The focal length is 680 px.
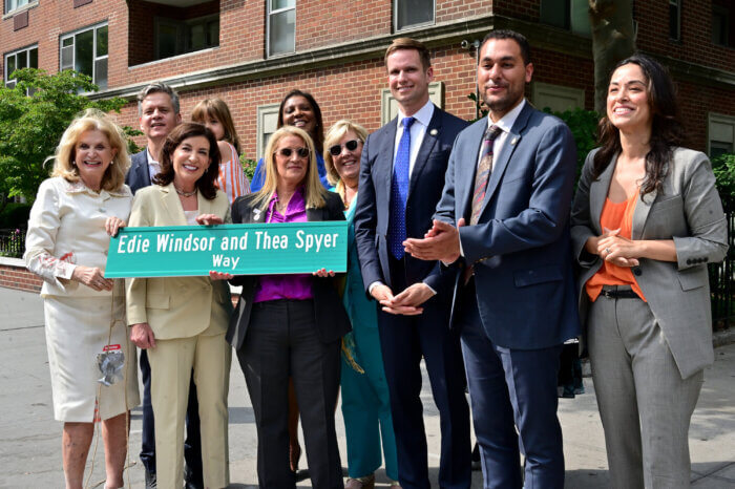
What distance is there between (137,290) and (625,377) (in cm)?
253

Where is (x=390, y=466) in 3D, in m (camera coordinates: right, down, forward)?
(0.14, 1.35, 4.13)

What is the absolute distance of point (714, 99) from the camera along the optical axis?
15039 millimetres

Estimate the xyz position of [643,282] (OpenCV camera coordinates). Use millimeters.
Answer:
(1181, 164, 2912)

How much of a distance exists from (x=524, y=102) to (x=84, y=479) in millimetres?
3566

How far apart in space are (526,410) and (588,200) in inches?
40.8

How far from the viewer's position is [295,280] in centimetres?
369

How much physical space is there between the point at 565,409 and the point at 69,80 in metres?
13.6

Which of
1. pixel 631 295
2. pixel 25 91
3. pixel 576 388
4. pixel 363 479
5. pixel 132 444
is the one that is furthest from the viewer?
pixel 25 91

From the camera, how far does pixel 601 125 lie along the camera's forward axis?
3271 millimetres

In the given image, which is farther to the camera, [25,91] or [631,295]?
[25,91]

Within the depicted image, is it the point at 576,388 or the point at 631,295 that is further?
the point at 576,388

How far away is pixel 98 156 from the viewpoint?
12.7 feet

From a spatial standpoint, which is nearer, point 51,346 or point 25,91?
point 51,346

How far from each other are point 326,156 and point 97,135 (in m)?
1.42

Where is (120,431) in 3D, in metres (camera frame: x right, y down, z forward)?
(-1.43, 1.09, 3.94)

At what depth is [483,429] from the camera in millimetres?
3242

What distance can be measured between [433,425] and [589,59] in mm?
8871

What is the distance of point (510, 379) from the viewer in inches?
119

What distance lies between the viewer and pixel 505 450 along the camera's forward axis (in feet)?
10.6

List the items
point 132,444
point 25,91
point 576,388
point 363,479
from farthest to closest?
point 25,91
point 132,444
point 363,479
point 576,388

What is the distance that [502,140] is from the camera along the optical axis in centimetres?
321

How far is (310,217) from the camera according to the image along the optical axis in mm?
3771
